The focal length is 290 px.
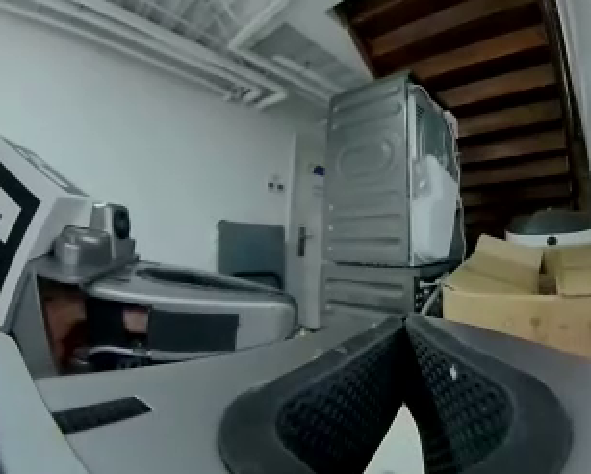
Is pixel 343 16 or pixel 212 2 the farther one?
pixel 212 2

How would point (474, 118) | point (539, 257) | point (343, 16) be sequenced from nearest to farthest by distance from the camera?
point (539, 257) → point (343, 16) → point (474, 118)

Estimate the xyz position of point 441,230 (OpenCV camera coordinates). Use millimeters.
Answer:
(594, -12, 1103)

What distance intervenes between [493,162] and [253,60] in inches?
84.42

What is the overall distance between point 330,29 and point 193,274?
203.2cm

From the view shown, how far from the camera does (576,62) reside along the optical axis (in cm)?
108.4

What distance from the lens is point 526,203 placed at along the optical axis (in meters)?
1.996

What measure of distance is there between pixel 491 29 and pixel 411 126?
1030mm

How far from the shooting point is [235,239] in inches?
99.36

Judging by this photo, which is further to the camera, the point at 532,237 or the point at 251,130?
the point at 251,130

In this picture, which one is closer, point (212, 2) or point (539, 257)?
point (539, 257)

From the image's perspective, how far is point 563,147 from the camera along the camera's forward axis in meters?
1.409

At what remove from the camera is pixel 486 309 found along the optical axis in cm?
56.7

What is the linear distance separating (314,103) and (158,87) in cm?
155.4

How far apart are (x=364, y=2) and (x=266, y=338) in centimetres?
209.6

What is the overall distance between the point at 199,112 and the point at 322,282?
6.431 feet

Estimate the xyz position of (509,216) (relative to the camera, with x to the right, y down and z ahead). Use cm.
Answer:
(189.1, -11.6, 214.6)

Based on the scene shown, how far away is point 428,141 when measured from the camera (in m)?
1.118

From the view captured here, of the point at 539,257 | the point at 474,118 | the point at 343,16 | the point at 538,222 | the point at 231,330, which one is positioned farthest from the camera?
the point at 474,118

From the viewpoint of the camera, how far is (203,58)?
6.929 ft

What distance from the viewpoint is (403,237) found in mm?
1054

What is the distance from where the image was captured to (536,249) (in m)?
0.860

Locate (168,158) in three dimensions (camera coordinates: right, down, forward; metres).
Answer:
(-1.049, -0.585, 2.376)
